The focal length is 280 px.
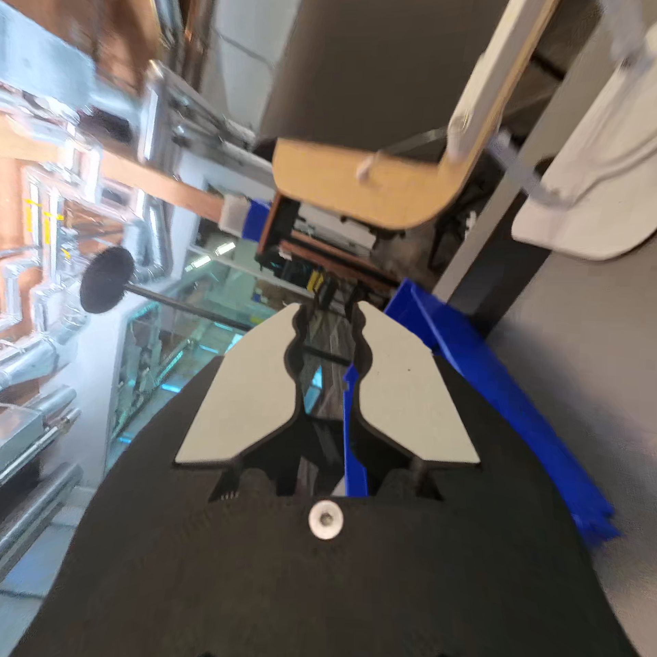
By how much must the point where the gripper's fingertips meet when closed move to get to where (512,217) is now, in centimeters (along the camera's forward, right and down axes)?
(23.5, 25.1, -14.2)

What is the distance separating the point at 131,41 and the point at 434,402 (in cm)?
455.4

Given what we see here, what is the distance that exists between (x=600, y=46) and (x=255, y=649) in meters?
0.600

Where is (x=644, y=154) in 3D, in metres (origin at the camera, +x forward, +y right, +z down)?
(0.235, 0.270, -0.148)

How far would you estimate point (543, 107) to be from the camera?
1563 mm

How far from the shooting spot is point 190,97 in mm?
2657

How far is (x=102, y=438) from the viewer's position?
3.561 metres

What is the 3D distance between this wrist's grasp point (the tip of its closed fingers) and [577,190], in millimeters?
324

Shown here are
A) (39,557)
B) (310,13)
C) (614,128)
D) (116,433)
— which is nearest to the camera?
(614,128)

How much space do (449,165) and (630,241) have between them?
16.3 cm

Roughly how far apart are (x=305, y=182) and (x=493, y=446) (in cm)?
31.4

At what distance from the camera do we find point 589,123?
1.002 feet

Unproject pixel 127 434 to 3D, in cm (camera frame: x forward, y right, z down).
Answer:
(492.6, -359.3, 189.3)

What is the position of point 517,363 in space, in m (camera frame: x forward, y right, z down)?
(0.289, 0.198, 0.037)

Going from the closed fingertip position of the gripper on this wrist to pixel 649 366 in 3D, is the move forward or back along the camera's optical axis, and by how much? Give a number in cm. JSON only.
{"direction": "forward", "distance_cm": 4.9}

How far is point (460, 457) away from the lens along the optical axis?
6.3cm

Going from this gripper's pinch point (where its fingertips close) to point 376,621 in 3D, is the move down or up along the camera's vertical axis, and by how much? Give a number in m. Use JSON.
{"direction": "down", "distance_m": 0.051}

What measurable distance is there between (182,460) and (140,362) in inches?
214.22

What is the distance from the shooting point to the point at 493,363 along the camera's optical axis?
0.291 meters

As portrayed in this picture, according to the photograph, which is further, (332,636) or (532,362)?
(532,362)

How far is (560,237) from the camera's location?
0.290 metres

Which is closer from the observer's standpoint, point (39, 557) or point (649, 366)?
point (649, 366)

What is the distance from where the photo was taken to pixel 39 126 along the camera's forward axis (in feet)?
5.169

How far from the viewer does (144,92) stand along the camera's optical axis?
2.244m

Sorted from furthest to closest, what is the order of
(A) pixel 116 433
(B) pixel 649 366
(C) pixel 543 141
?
(A) pixel 116 433 > (C) pixel 543 141 > (B) pixel 649 366

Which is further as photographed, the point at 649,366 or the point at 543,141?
the point at 543,141

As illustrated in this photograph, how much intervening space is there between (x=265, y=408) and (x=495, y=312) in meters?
0.354
